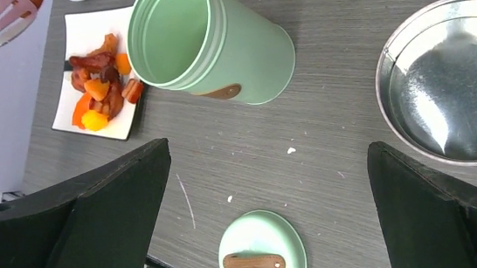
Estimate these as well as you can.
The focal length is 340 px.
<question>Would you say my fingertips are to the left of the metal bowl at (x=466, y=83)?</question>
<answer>yes</answer>
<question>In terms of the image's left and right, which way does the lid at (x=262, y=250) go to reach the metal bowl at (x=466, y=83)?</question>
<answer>right</answer>
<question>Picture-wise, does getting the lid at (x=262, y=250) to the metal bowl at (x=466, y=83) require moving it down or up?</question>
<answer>up</answer>
